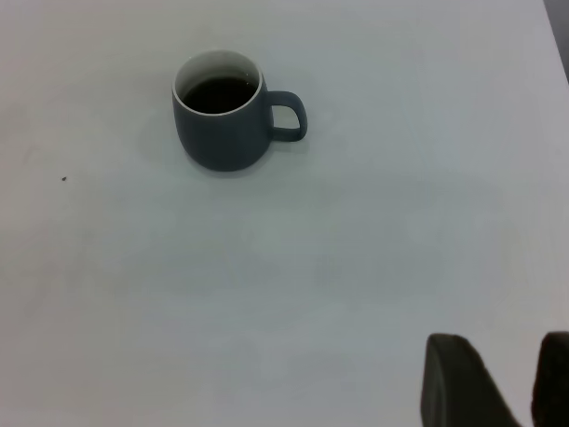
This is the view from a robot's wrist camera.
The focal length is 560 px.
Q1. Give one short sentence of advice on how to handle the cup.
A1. Grip it gently and keep it upright in case there is liquid inside.

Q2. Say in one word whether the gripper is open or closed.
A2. Open

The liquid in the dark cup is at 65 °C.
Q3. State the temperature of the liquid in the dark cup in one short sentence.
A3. The liquid in the dark cup is at 65 °C.

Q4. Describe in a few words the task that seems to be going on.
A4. Reaching to pick up a cup

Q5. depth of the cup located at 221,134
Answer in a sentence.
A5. The scene depth at the cup located at 221,134 is 52.2 cm.

